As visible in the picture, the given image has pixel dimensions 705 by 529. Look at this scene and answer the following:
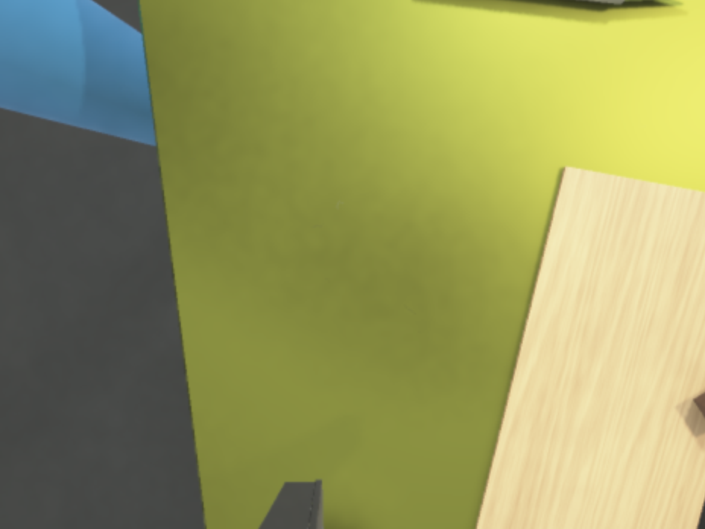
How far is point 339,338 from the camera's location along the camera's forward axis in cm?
23.9

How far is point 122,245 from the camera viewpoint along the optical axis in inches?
42.65

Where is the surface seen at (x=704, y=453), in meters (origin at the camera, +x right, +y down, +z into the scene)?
(0.167, 0.089, 0.228)

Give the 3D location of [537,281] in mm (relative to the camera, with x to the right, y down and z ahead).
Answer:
(85, 8, 226)

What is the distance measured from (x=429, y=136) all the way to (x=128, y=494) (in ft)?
4.027

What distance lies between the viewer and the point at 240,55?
228mm

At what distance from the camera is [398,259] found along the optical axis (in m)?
0.232

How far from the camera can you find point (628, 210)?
0.218 meters

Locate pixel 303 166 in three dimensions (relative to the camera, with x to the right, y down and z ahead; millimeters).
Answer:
(-22, -44, 231)

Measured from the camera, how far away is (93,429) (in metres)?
1.140

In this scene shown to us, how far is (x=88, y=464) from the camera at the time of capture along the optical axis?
1.151 meters

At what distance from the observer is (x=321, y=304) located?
23.8cm

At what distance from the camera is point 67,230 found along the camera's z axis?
109.0 cm
